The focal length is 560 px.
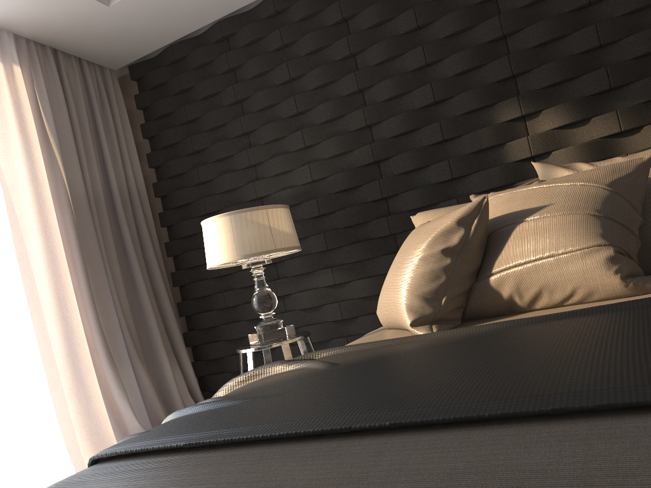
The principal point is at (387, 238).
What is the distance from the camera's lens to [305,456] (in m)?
0.88

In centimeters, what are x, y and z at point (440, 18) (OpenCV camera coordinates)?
(27, -110, 280)

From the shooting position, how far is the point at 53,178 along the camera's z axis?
3.02 m

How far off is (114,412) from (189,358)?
0.72m

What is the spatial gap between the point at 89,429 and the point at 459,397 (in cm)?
270

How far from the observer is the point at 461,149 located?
9.21 ft

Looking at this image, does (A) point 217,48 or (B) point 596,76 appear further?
(A) point 217,48

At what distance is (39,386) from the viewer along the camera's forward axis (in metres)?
2.75

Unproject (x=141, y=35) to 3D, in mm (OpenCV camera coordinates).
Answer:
(-1468, -1216, 3345)

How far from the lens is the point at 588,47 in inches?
98.9

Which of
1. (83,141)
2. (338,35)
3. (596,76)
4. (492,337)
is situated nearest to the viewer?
(492,337)

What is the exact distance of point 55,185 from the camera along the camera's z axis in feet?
9.92

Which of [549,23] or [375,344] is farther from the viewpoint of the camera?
[549,23]

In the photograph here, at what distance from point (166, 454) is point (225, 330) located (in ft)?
8.03

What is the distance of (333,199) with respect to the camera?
3.12m

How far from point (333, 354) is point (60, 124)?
100.0 inches

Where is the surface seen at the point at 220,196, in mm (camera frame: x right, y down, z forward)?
(-1026, -258, 3455)

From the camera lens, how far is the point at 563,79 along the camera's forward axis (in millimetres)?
2553

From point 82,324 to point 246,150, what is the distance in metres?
1.31

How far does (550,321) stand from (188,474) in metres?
0.83

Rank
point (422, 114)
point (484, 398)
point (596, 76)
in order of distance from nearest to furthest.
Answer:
1. point (484, 398)
2. point (596, 76)
3. point (422, 114)

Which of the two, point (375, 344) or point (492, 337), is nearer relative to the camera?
point (492, 337)

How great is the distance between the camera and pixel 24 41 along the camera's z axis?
3.08m
